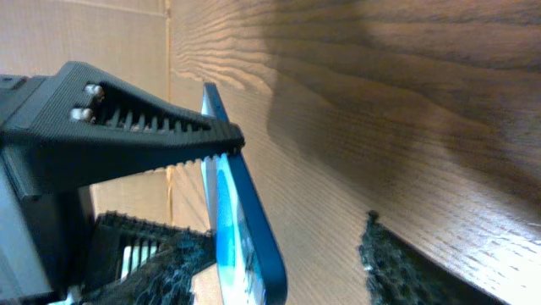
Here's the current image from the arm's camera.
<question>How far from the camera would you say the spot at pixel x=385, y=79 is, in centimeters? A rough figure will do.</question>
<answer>14 cm</answer>
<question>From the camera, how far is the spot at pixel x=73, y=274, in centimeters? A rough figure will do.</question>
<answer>14 cm</answer>
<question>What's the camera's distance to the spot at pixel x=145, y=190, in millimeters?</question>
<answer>726 mm</answer>
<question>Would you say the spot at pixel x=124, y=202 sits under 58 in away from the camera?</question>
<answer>Yes</answer>
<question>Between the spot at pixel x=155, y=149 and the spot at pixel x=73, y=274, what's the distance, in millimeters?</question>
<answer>104 mm</answer>
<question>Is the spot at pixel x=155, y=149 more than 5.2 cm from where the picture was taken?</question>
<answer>Yes</answer>
